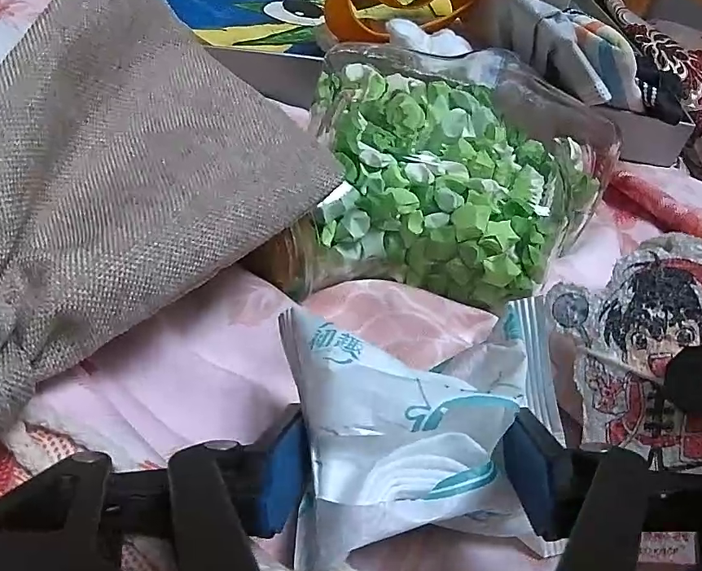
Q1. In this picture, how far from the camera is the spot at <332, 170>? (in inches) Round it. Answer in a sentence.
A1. I'd say 8 in.

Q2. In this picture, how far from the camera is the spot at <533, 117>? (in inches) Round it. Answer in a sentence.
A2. I'd say 11 in.

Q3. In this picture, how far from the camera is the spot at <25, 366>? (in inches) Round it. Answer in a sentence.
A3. I'd say 4 in.

